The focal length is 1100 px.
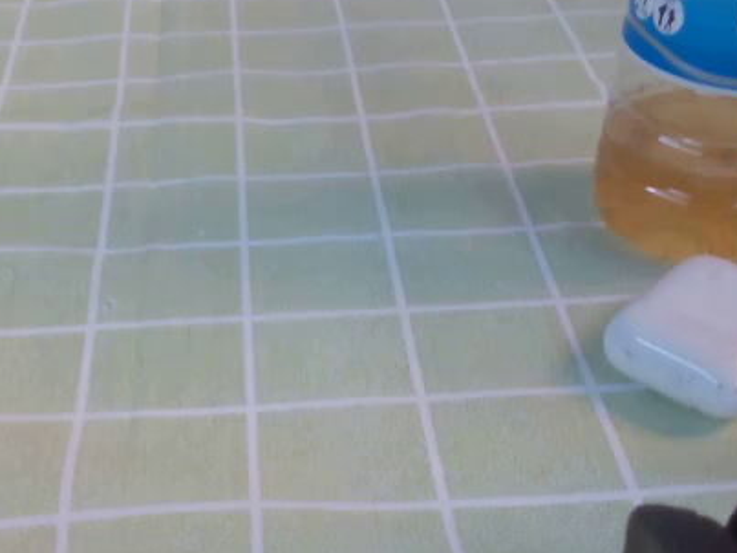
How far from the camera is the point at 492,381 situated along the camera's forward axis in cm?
31.8

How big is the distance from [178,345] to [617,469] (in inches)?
5.14

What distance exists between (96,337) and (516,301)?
13.0cm

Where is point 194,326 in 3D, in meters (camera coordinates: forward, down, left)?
(0.335, 0.015, 0.053)

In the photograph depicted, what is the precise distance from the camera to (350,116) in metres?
0.437

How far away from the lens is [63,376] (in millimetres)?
316

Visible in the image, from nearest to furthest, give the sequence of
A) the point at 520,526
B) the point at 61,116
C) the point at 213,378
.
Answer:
the point at 520,526, the point at 213,378, the point at 61,116

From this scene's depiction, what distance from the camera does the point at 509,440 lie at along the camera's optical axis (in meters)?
0.299

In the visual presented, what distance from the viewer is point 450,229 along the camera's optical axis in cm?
37.8

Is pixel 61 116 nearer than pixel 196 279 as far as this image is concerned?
No

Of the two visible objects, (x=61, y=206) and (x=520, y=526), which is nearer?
(x=520, y=526)

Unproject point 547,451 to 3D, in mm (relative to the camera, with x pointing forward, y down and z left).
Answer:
(296, 47, -48)

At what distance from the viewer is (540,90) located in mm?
454

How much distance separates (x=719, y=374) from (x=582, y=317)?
54 millimetres

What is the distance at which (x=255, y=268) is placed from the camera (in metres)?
0.359

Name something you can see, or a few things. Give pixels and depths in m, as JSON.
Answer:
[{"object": "white case", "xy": [712, 330], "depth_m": 0.308}]

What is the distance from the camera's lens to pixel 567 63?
472mm

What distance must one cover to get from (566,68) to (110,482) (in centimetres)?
27.4
